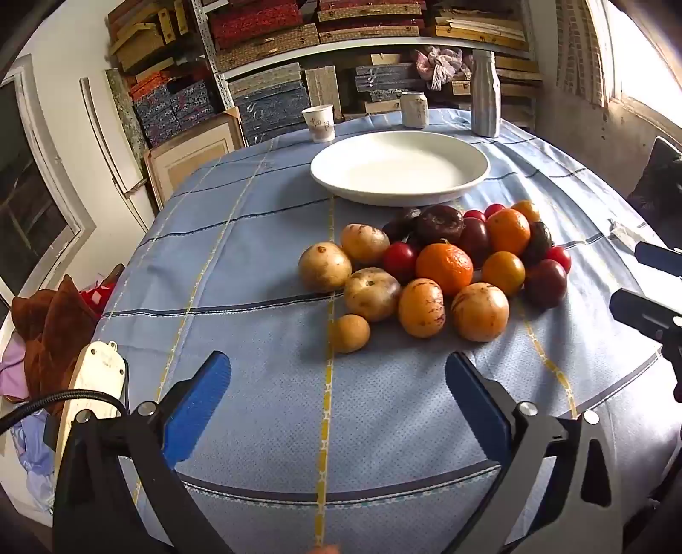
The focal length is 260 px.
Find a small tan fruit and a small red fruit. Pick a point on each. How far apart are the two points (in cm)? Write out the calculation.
Small tan fruit: at (349, 330), depth ≈ 17.3 cm
Small red fruit: at (555, 252), depth ≈ 17.7 cm
Offset across the image ≈ 20.0 cm
Depth offset = 17.7 − 17.3 = 0.4 cm
Distance = √(offset across the image² + depth offset²) = √(20.0² + 0.4²) = 20.0 cm
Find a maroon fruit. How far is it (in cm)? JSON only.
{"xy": [545, 283], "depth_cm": 15.6}
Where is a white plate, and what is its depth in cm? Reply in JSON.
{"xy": [387, 168], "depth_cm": 37.1}
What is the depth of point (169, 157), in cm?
115.1
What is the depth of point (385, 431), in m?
0.134
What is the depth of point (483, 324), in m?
0.150
